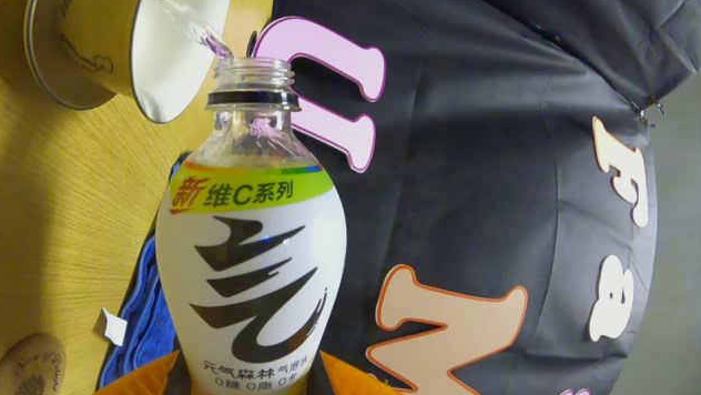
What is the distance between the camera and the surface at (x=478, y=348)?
61 centimeters
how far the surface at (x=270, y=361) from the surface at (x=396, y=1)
77 centimeters
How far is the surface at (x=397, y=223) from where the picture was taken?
66 centimeters
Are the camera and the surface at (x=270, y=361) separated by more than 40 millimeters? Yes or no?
yes
